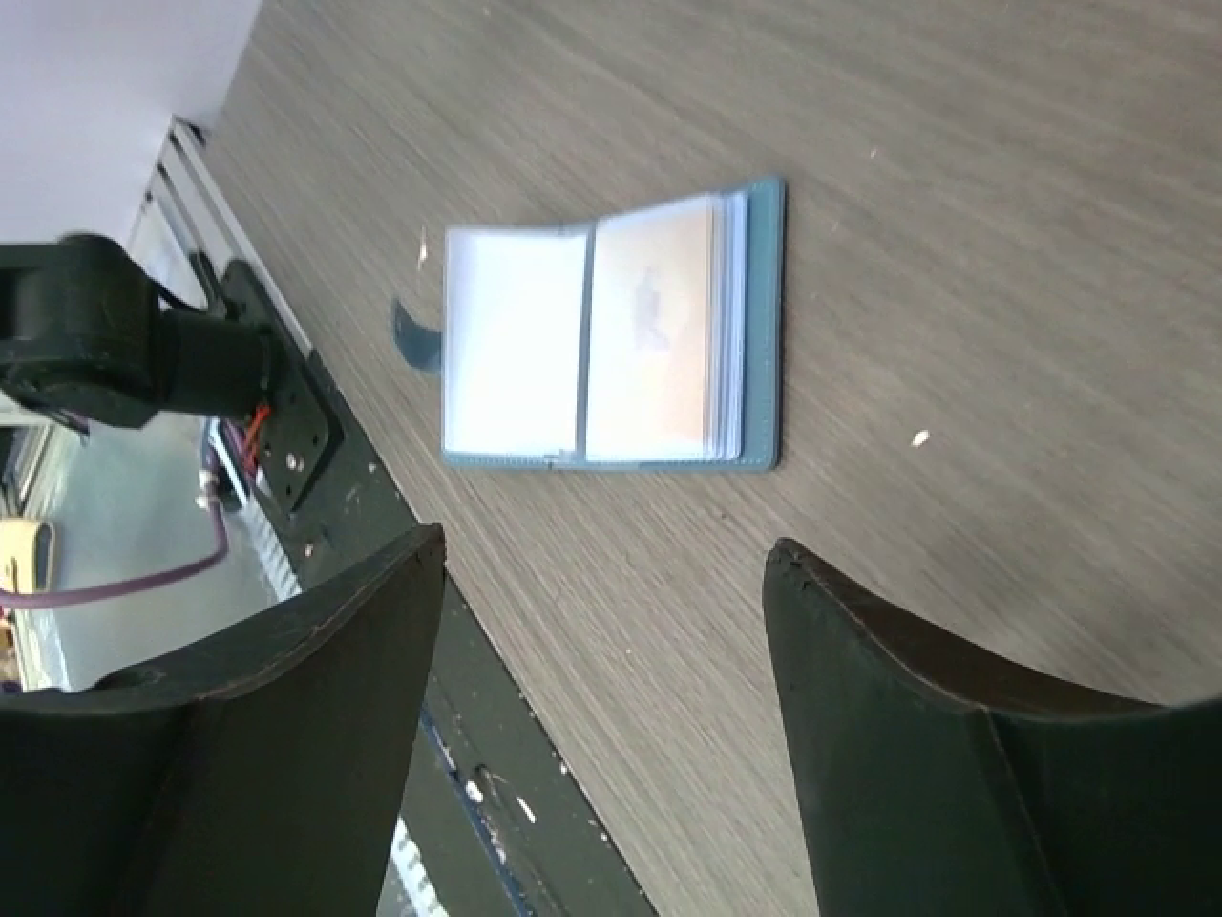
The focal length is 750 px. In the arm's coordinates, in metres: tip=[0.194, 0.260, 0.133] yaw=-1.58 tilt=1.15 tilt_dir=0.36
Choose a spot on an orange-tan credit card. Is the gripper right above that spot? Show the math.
Orange-tan credit card: at (659, 329)
Going straight down, the gripper lands at: (836, 557)
Error right in the image ≈ -0.059 m
Error up in the image ≈ 0.084 m
Image right, in the arm's axes = (cos(yaw), sin(yaw)) = (cos(-1.58), sin(-1.58)) = (-0.009, -1.000)
Image up, in the arm's axes = (-sin(yaw), cos(yaw)) = (1.000, -0.009)
Move = error right × image right + error up × image up = -0.059 × (-0.009, -1.000) + 0.084 × (1.000, -0.009) = (0.085, 0.058) m
Goal = tip + move = (0.194, 0.260) + (0.085, 0.058) = (0.279, 0.318) m
Length of the move = √(0.085² + 0.058²) = 0.103 m
Lined up (within 0.02 m)? 0.103 ≥ 0.02, so no
